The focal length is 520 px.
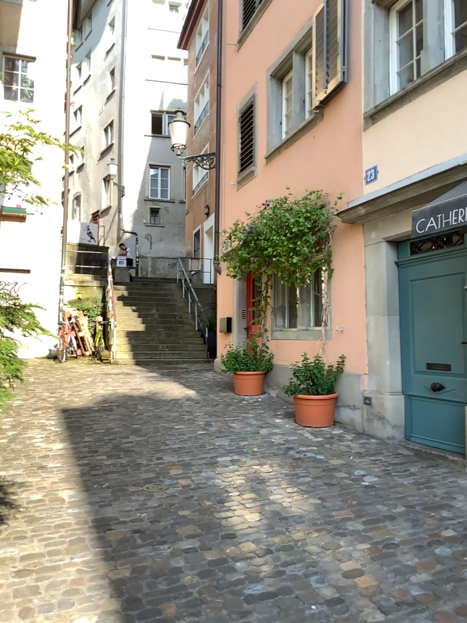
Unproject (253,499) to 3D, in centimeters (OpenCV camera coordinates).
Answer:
(13, 132, 360)

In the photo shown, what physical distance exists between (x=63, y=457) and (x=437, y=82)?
4.69 m

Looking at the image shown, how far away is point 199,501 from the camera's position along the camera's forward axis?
11.7ft

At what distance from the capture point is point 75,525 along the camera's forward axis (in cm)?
317

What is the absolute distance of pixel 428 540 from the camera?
297 centimetres

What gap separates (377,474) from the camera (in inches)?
161

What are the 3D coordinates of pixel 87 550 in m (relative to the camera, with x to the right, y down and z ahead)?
(-0.82, 1.34, 2.87)

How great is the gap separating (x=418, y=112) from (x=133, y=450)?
161 inches

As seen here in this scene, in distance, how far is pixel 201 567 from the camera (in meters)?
2.70

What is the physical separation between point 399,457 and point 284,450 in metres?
1.01

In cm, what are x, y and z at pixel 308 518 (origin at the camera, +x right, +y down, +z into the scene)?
(47, 133, 329)

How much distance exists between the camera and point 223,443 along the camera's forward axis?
4.98 meters

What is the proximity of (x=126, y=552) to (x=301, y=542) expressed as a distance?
0.99 m

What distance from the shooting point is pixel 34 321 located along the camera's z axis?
1.98m

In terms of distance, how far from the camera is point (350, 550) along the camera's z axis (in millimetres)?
2873

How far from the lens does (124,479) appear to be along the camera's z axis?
3982 mm
